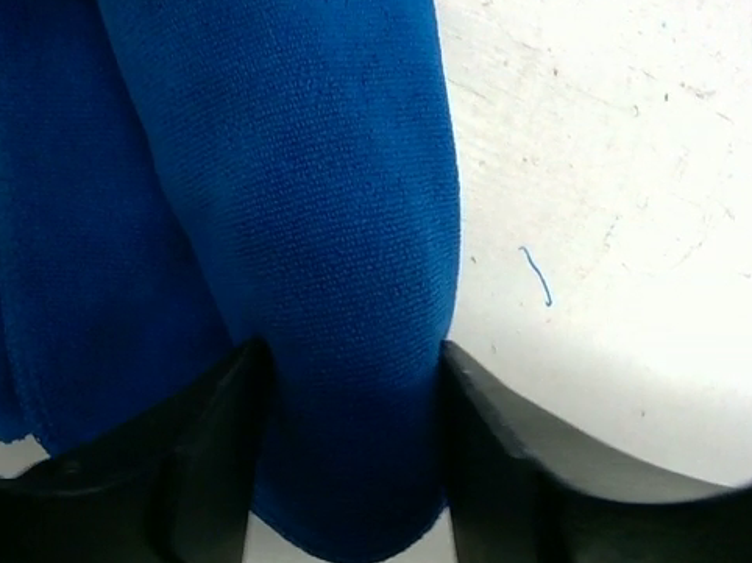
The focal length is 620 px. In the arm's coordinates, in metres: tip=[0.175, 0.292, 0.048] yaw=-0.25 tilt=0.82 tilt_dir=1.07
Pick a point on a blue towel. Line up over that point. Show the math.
Blue towel: at (197, 136)
Where the gripper would land: (348, 356)
Error right in the image ≈ -0.035 m
Error up in the image ≈ 0.050 m
Image right, in the arm's axes = (cos(yaw), sin(yaw)) = (cos(-0.25), sin(-0.25)) = (0.969, -0.247)
Image up, in the arm's axes = (-sin(yaw), cos(yaw)) = (0.247, 0.969)
Move = error right * image right + error up * image up = -0.035 * (0.969, -0.247) + 0.050 * (0.247, 0.969) = (-0.022, 0.057) m
New position = tip + move = (0.175, 0.292) + (-0.022, 0.057) = (0.153, 0.349) m
Length of the move = sqrt((-0.022)^2 + 0.057^2) = 0.061 m
Lined up to begin with (within 0.02 m)? 0.061 >= 0.02, so no
